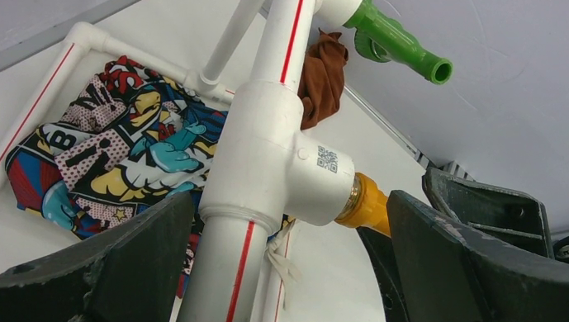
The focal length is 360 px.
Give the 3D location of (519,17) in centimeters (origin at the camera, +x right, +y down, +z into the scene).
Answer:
(40.0, -24.3, 58.5)

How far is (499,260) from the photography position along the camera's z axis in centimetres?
7.4

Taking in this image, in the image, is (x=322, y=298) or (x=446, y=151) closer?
(x=322, y=298)

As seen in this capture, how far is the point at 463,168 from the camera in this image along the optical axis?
843 mm

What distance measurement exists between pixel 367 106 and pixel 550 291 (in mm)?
789

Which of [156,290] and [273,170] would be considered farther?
[273,170]

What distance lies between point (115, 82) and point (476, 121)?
69.2 cm

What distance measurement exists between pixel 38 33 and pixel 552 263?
632 mm

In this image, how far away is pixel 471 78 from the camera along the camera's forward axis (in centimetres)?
69.4

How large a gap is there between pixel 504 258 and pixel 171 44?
0.62 metres

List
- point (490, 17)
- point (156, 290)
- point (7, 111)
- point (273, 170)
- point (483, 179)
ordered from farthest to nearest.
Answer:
point (483, 179)
point (490, 17)
point (7, 111)
point (273, 170)
point (156, 290)

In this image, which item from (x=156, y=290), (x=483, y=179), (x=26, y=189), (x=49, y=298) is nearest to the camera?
(x=49, y=298)

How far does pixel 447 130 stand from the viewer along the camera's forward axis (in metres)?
0.80

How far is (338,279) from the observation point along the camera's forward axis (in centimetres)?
58.7

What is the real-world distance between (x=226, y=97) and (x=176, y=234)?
47.5 centimetres

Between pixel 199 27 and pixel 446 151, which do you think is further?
pixel 446 151

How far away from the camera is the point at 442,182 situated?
173 mm

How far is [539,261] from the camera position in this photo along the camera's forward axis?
0.244 feet

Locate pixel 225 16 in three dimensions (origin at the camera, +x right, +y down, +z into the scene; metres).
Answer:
(-0.114, -0.283, 0.692)

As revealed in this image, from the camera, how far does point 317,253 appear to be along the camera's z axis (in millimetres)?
587

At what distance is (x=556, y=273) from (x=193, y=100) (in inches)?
21.41

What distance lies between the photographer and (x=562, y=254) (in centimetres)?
28.9

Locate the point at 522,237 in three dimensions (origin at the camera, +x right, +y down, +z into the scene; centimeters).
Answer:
(12.6, 4.0, 18.6)
